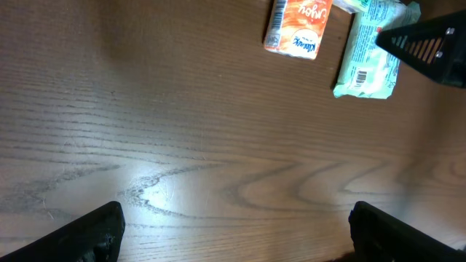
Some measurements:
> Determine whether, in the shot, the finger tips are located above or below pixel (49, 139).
below
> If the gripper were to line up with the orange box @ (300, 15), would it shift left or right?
right
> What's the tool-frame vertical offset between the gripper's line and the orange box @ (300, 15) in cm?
up: 7.3 cm
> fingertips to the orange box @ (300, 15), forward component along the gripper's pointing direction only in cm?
17.2 cm
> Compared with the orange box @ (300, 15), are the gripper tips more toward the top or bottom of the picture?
bottom
